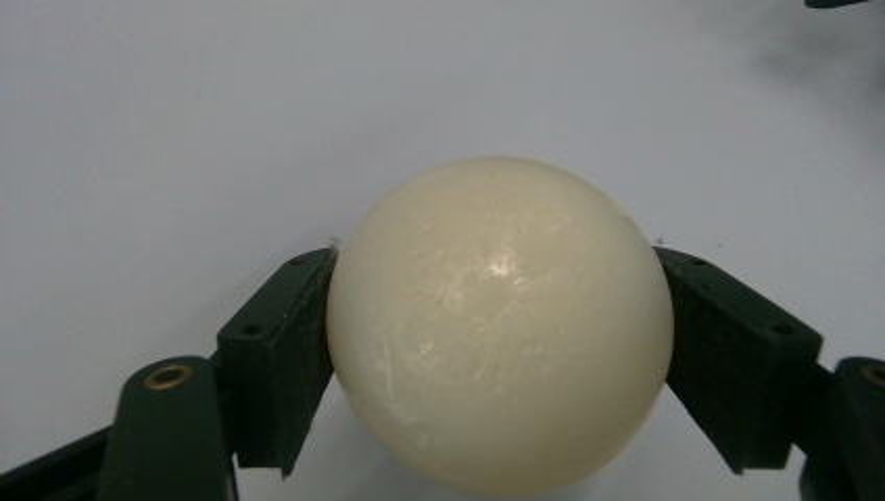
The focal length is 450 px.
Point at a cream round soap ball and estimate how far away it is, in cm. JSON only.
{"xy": [501, 316], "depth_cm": 7.1}
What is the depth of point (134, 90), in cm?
19.7
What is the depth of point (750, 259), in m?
0.166
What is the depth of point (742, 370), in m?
0.071
